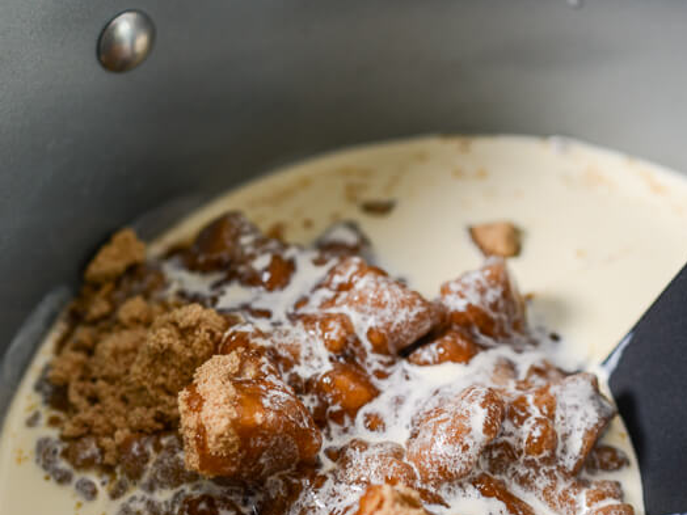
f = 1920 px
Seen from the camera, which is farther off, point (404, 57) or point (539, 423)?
point (404, 57)

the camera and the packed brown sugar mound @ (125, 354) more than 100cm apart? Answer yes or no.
no

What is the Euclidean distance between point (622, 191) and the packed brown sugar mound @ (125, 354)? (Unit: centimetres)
16

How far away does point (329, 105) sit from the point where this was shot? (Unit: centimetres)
57

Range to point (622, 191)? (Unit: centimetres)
57

